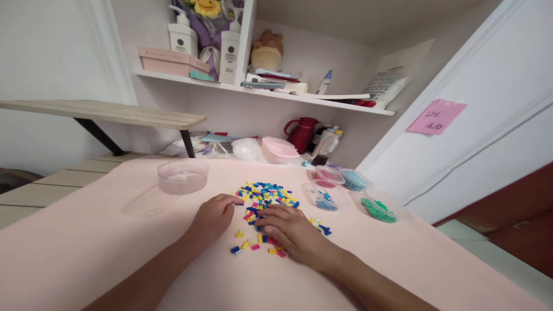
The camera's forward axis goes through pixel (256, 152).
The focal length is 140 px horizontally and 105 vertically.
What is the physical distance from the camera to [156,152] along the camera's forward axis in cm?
53.0

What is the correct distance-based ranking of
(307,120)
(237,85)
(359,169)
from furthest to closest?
(307,120) → (359,169) → (237,85)

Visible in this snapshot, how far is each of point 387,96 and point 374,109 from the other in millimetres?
68

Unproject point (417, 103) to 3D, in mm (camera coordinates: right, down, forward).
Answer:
(510, -208, 433)

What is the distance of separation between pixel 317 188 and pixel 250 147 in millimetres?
343

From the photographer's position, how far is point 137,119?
28.0 cm

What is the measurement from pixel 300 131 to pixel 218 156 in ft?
1.608

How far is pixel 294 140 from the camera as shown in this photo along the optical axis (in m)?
0.787

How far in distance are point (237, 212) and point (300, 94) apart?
48.9 cm

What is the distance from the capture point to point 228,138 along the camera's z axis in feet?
2.711

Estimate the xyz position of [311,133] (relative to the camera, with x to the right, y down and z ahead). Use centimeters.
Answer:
(30.6, -14.5, 77.4)

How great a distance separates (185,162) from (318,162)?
0.567 m

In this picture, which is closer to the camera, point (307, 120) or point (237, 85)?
point (237, 85)

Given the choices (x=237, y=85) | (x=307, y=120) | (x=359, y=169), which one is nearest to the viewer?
(x=237, y=85)

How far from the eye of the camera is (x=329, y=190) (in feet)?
1.500

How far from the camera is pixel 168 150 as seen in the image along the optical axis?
559 millimetres

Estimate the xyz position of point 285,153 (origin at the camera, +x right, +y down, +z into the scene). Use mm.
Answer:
(124, 4, 591)

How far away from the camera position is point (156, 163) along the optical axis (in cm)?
37.8

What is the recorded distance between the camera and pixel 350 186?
1.588ft

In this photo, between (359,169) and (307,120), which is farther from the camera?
(307,120)

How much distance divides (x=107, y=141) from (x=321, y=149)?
86.2 centimetres

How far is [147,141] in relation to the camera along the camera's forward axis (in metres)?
0.497
